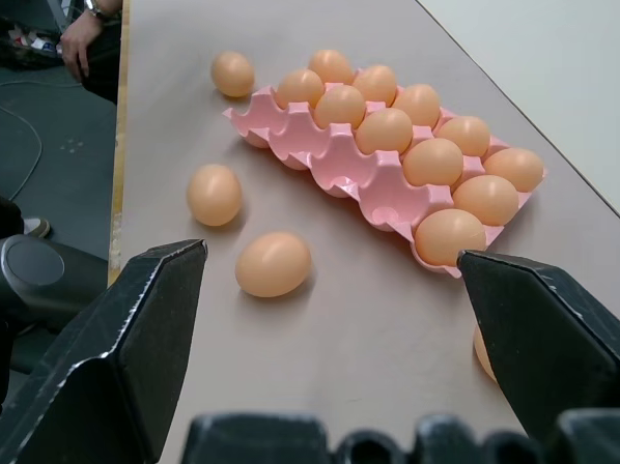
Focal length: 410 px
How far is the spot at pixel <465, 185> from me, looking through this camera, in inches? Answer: 11 inches
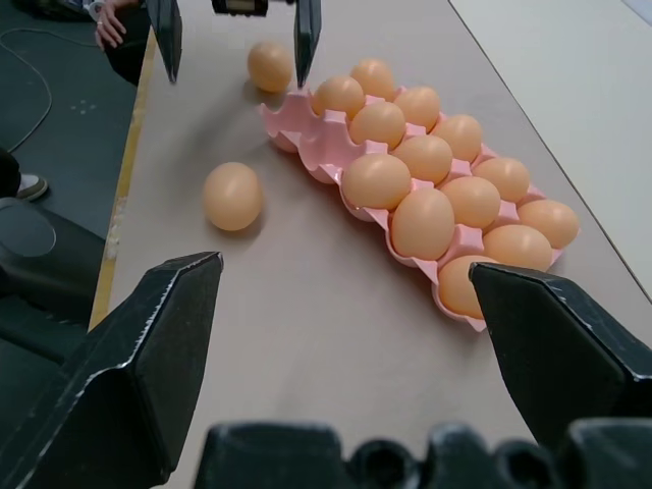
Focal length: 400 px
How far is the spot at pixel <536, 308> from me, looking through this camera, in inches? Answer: 3 inches
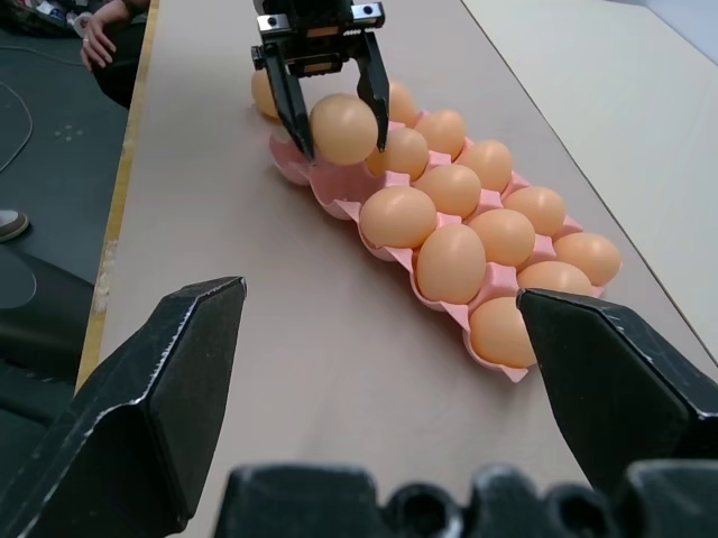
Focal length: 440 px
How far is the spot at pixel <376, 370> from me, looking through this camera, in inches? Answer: 9 inches
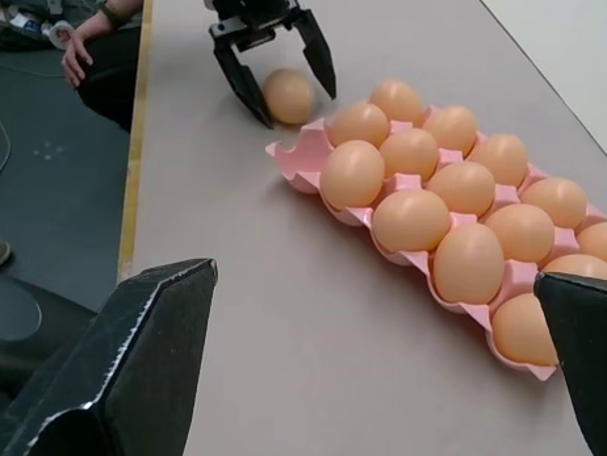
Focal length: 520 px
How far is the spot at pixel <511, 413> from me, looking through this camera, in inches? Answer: 10 inches
